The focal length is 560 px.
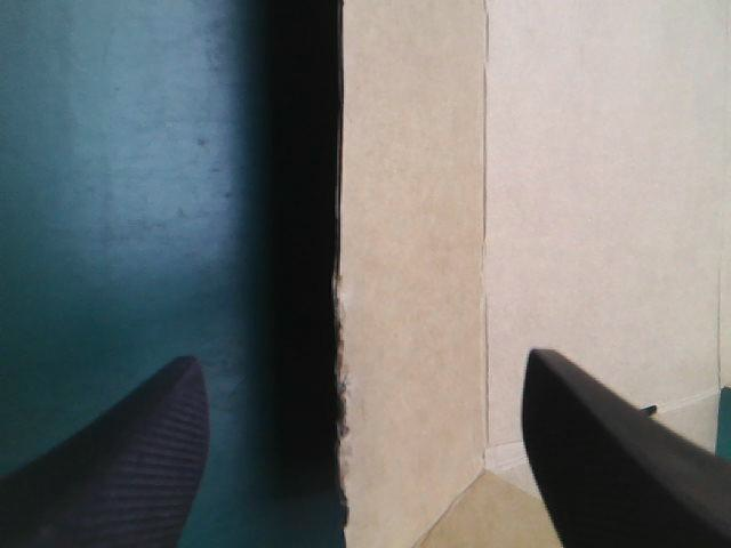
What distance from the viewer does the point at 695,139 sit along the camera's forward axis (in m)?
0.301

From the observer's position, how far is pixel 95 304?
6.35 inches

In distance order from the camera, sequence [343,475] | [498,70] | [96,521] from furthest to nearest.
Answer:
[498,70], [343,475], [96,521]

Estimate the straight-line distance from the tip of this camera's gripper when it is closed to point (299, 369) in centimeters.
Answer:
8.1

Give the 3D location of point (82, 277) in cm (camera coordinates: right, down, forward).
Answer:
(-7.8, 0.9, 16.0)

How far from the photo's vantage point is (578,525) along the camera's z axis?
9.5 centimetres

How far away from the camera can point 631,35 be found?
271 mm

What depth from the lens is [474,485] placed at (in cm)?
23.3

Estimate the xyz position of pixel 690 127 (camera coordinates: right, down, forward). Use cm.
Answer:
(17.2, -6.2, 29.9)

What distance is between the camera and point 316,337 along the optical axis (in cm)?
19.9

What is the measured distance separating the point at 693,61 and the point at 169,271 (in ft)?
0.923

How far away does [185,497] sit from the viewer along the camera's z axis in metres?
0.106

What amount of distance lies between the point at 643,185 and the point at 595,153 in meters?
0.039

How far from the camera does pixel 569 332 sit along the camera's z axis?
26.3 centimetres

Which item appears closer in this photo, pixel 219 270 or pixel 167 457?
pixel 167 457

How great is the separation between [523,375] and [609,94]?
136 mm

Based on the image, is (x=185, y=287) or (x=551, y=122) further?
(x=551, y=122)

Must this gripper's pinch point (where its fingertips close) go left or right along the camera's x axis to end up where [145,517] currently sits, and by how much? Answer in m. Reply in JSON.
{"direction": "left", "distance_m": 0.035}

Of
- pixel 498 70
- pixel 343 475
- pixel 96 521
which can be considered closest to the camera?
pixel 96 521

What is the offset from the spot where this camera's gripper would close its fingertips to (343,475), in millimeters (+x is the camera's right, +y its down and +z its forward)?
(-7, 35, 45)

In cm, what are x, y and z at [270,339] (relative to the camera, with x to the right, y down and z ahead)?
(-3.1, 3.2, 19.1)

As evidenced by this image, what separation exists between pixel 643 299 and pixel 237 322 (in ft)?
0.694

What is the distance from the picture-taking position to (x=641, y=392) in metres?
0.292

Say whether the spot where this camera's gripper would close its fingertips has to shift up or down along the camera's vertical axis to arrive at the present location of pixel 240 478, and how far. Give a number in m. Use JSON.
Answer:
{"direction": "down", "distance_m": 0.046}

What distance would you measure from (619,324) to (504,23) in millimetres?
155

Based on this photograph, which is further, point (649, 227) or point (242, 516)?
point (649, 227)

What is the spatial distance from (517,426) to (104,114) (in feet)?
0.669
